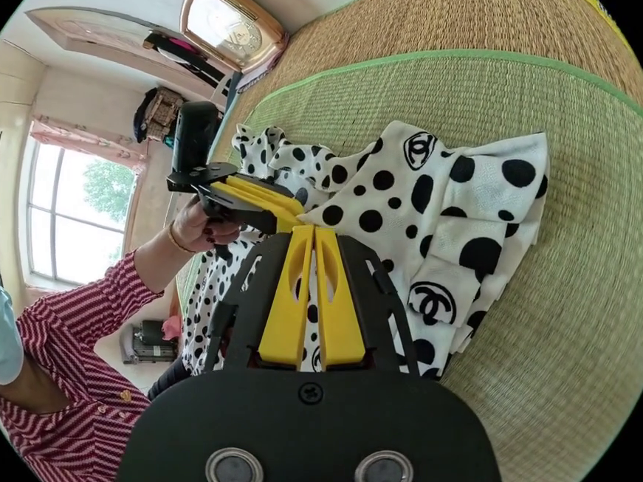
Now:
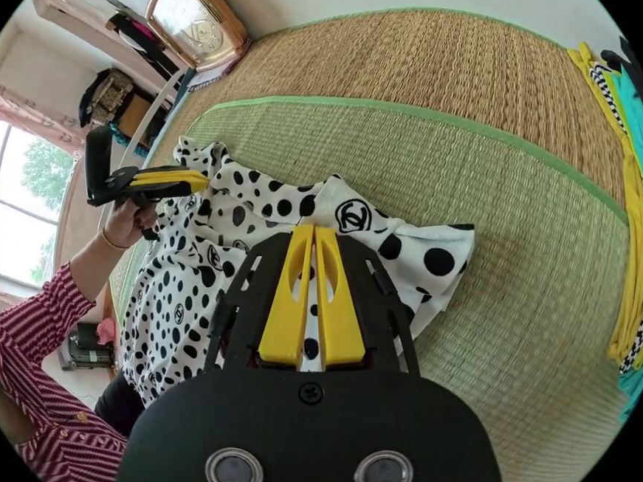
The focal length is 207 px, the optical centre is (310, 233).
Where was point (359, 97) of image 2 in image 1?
[406, 52]
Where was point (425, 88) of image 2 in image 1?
[466, 33]
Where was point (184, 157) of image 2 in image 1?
[243, 143]
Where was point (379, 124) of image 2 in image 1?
[431, 70]
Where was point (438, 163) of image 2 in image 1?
[498, 94]
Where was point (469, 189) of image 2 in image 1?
[534, 113]
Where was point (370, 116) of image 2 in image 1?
[420, 65]
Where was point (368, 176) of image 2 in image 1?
[430, 117]
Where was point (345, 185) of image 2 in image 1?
[410, 126]
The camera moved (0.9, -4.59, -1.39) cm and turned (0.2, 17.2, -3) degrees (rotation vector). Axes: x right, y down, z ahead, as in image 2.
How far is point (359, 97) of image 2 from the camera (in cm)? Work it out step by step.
In image 1: (406, 52)
Lens distortion: too large to triangulate
Estimated depth: about 22.4 cm
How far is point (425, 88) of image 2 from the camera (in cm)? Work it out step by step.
In image 1: (466, 33)
Lens distortion: too large to triangulate
Estimated depth: about 18.1 cm
